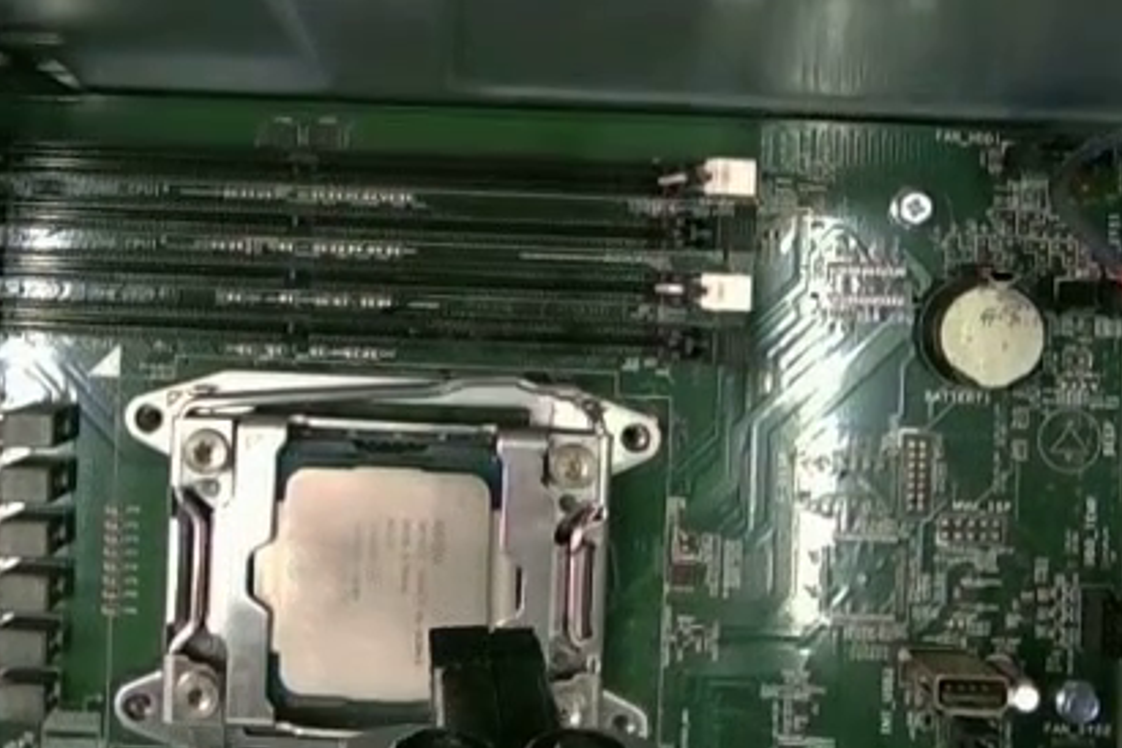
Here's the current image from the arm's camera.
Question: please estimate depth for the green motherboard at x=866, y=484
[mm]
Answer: 209 mm.

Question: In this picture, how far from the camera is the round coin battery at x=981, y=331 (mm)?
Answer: 204 mm.

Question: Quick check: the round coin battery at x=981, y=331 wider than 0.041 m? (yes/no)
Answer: No.

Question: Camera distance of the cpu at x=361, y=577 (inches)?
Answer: 7.9 in.

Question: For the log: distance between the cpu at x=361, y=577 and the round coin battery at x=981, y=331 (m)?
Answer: 0.126 m.

